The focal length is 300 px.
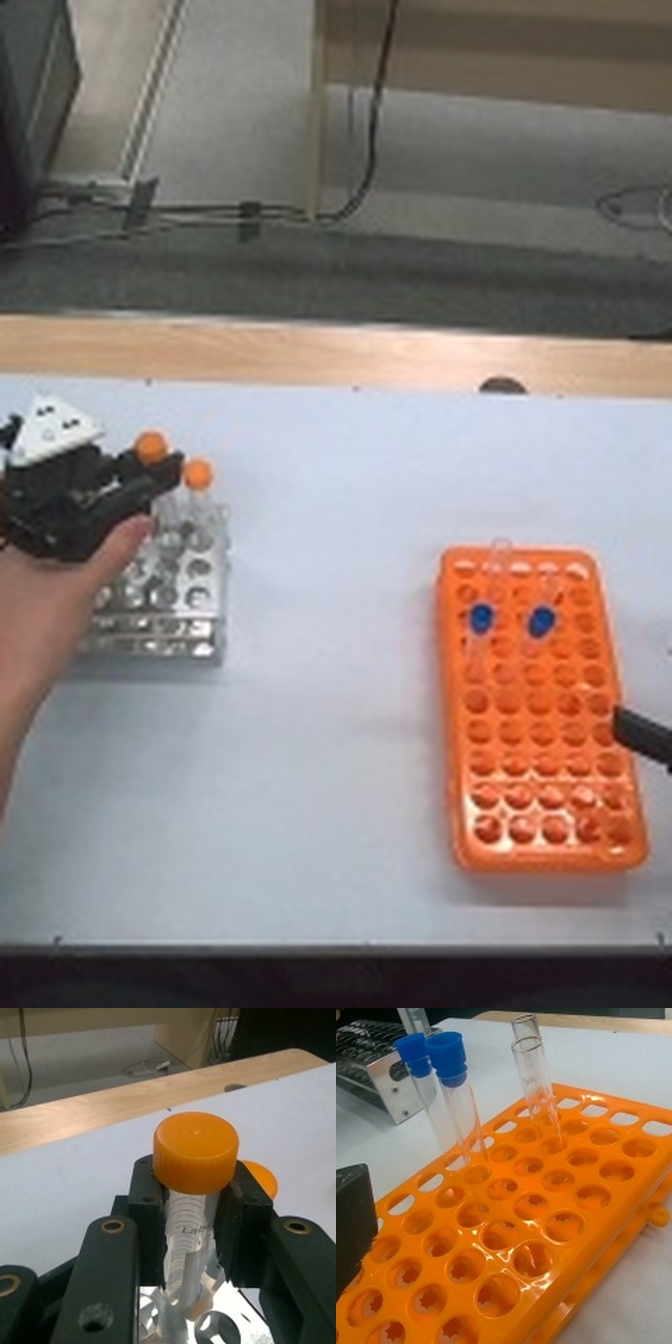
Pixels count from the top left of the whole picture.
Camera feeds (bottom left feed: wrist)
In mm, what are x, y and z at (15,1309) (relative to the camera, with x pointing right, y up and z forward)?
(-27, -24, 52)

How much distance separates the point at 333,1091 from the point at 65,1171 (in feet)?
1.323

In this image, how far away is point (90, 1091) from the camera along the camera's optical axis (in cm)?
165.2

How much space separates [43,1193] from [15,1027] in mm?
1325

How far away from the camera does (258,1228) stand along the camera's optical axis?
0.263ft

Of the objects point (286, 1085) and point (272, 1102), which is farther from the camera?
point (286, 1085)

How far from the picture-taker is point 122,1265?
0.197 ft

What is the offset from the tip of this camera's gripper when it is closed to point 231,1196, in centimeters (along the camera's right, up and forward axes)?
(1.3, 0.2, -2.8)

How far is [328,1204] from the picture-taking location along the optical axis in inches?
11.31

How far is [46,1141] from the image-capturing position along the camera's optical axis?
328mm

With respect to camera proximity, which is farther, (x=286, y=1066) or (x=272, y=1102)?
(x=286, y=1066)

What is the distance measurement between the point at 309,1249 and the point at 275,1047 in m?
1.498

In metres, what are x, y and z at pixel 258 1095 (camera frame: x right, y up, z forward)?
(0.123, 0.110, 0.420)

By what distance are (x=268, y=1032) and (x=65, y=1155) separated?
4.362ft

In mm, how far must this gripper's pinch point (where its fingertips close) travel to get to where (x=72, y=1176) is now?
181

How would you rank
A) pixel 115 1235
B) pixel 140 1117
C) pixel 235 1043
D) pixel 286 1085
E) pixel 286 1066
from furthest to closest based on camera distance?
1. pixel 235 1043
2. pixel 286 1066
3. pixel 286 1085
4. pixel 140 1117
5. pixel 115 1235

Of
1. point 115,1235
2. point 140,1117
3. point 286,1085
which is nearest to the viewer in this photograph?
point 115,1235

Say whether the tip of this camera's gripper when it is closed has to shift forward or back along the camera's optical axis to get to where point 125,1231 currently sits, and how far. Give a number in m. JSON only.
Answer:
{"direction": "back", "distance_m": 0.043}

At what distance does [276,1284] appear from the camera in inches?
2.93

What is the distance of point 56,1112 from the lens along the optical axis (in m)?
0.371

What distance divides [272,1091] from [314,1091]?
0.069m

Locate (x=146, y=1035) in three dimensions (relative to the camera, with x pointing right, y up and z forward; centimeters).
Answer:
(-16.9, 108.4, 233.0)

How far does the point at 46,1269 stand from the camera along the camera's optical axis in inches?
8.07

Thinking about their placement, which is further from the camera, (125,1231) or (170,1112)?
(170,1112)

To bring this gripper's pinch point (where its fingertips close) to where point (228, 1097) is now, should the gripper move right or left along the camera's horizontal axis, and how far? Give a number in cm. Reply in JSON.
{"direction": "right", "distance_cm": 7.6}

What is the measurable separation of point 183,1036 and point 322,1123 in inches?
69.11

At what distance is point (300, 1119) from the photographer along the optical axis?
15.32 inches
